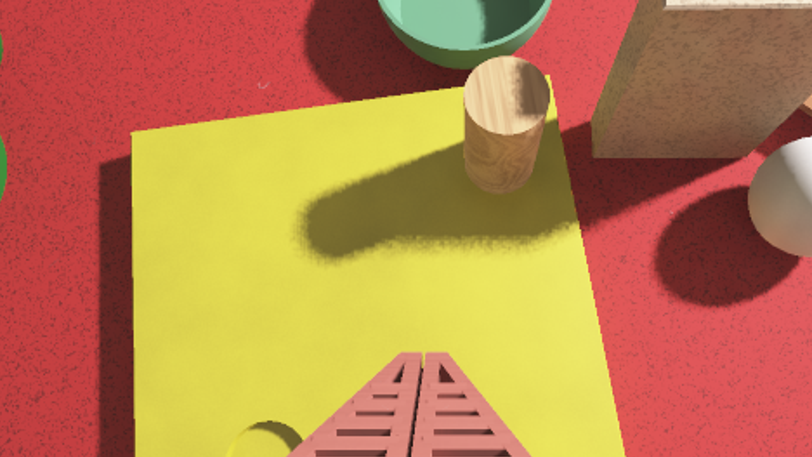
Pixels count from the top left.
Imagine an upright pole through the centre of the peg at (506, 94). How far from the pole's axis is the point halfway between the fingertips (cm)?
About 8.5 centimeters.

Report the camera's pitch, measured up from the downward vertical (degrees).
About 19 degrees.

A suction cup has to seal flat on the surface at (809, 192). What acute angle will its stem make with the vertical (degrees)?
About 36 degrees.

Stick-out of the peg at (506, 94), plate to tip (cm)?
About 4.8 centimeters.

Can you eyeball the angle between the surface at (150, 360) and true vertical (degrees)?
About 90 degrees.

